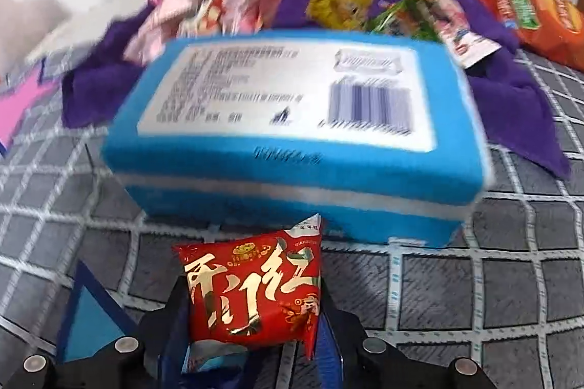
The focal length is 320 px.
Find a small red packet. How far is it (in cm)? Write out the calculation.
Position in the image: (254, 289)
Opposite edges: (191, 309), (320, 285)
Apparent size = √((320 − 191)² + (309 − 285)²) = 131 px
Physical size ≈ 4.4 cm
Distance from the camera = focal length × physical size / apparent size = 320 × 4.4 / 131 = 10.7 cm
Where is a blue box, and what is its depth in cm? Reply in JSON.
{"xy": [359, 130], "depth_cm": 10.0}
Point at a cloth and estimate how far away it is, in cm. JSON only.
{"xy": [510, 88], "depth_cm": 13.0}
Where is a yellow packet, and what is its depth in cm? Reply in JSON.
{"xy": [339, 5], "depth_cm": 18.2}
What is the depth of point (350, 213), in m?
0.119
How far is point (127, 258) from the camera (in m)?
0.153
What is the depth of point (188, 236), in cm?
15.2
